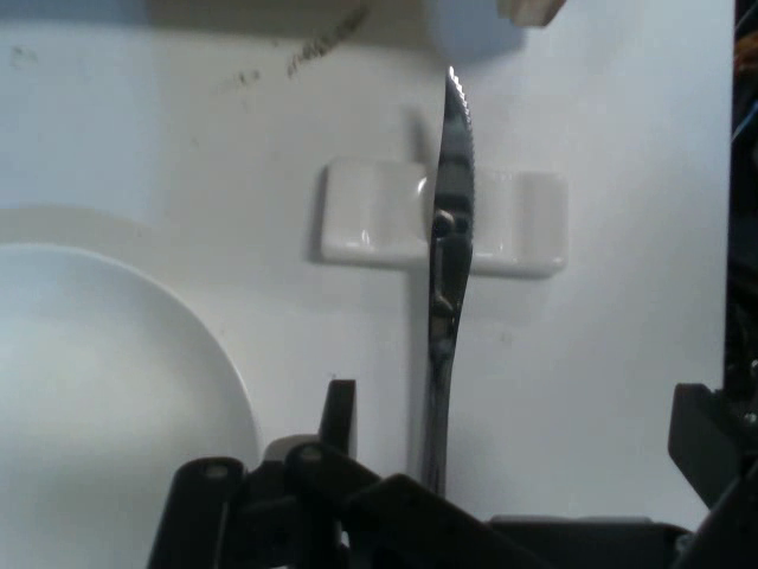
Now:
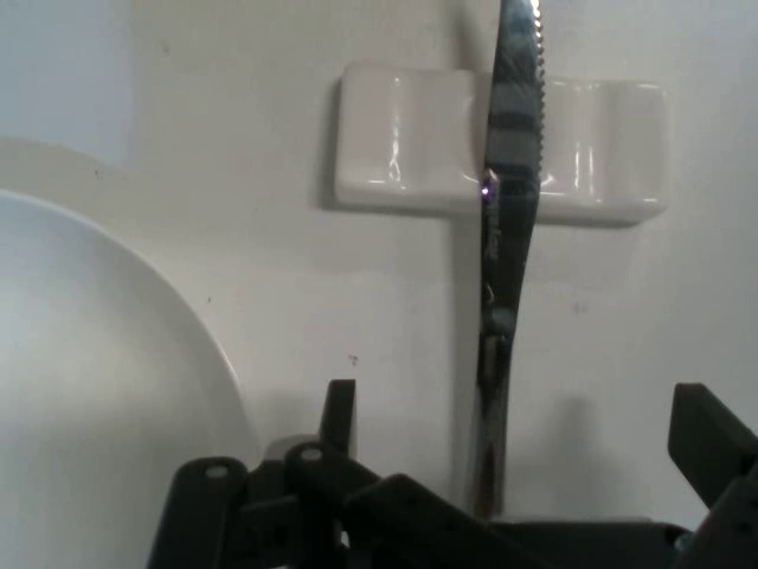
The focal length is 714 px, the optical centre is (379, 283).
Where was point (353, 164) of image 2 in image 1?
[335, 230]
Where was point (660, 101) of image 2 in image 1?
[560, 188]
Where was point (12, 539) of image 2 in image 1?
[68, 516]
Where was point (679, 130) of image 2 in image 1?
[577, 208]
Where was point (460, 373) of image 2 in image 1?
[414, 389]
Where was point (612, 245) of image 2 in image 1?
[529, 293]
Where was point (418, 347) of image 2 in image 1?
[383, 369]
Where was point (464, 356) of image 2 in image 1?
[418, 375]
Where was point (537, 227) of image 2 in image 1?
[471, 277]
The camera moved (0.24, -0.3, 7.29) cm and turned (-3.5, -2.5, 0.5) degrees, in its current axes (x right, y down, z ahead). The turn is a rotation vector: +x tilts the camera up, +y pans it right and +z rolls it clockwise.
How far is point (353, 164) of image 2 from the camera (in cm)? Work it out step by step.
Match in image 1: (335, 230)
Lens distortion: small
Without the rotation = (335, 230) rotated by (3.5, 2.5, -0.5) degrees = (365, 186)
Shift in y = 186 - 164 = 22 px
Pixels from centre = 186 - 283 = -97 px
Depth = (focal length * move down - pixels from centre * move ahead) / shift = (714 * (-0.3) - (-97) * 7.29) / 22 = (-214.2 - (-707.13)) / 22 = 492.93 / 22 = 22.4 cm
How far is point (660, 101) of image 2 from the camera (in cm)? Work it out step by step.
Match in image 1: (560, 188)
Lens distortion: small
Without the rotation = (560, 188) rotated by (3.5, 2.5, -0.5) degrees = (595, 140)
Shift in x = 595 - 660 = -65 px
Pixels from centre = 595 - 379 = 216 px
Depth = (focal length * move right - pixels from centre * move ahead) / shift = (714 * 0.24 - 216 * 7.29) / (-65) = (171.36 - 1574.64) / (-65) = -1403.28 / (-65) = 21.6 cm
